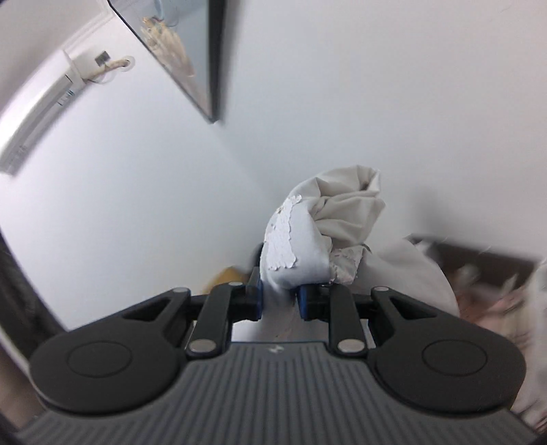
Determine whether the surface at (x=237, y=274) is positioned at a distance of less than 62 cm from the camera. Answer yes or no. no
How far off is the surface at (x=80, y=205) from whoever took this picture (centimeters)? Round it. roughly 105 cm
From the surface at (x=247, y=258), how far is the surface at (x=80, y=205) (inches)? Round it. roughly 38 in
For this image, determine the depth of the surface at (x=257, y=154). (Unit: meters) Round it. roughly 0.84 m
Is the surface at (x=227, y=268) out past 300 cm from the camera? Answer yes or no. no
